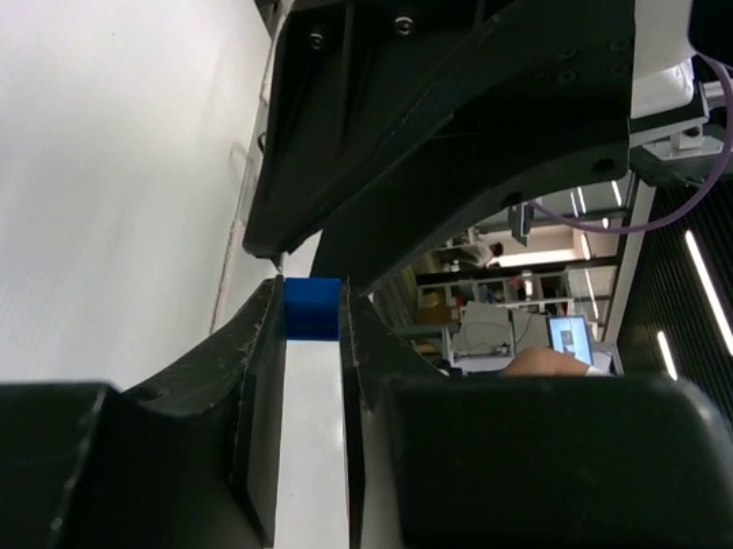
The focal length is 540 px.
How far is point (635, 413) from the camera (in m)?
0.032
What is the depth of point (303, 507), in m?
0.674
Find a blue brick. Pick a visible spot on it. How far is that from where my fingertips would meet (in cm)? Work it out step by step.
Where the fingertips would meet: pixel (312, 292), depth ≈ 14.9 cm
Blue brick: pixel (314, 309), depth ≈ 13.9 cm
Forward = object depth − fingertip depth = 13.9 − 14.9 = -1.0 cm
Right of the fingertips ≈ 0.1 cm
Down from the fingertips ≈ 0.3 cm
Distance = √(forward² + right² + down²) = √((-1.0)² + 0.1² + 0.3²) = 1.0 cm
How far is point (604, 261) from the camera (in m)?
4.538
